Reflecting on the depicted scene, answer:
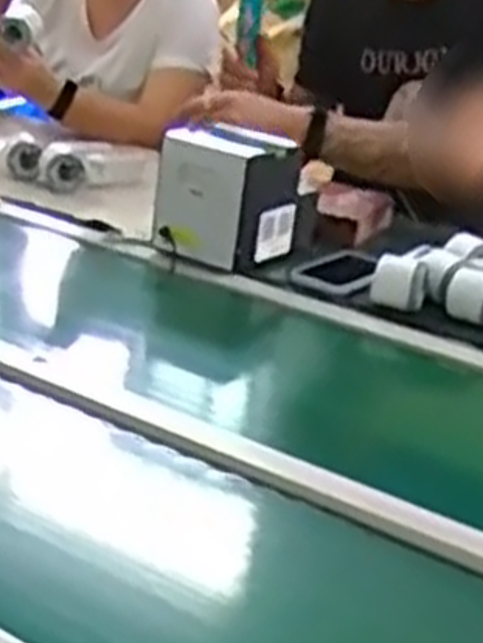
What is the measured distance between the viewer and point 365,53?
1.86m

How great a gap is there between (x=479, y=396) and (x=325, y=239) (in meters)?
0.55

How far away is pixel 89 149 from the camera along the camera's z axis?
5.661 feet

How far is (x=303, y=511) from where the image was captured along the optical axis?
0.99 m

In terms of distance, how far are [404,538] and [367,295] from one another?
1.631 ft

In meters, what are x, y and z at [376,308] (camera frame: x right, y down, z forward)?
(0.154, -0.014, 1.391)

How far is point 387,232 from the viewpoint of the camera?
5.487 feet

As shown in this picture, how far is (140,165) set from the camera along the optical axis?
1.72m

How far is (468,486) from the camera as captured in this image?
2.24 metres

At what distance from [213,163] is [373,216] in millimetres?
316

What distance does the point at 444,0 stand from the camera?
1.79 metres

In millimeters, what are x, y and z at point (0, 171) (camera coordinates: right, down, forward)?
(-349, -217, 1719)

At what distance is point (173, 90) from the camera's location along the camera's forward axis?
202.2cm

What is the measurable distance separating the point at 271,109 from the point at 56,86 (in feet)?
1.58

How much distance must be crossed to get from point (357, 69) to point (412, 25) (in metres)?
0.10

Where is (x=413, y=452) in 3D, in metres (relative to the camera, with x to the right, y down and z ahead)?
(0.305, 0.234, 2.147)

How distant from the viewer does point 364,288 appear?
4.658 ft
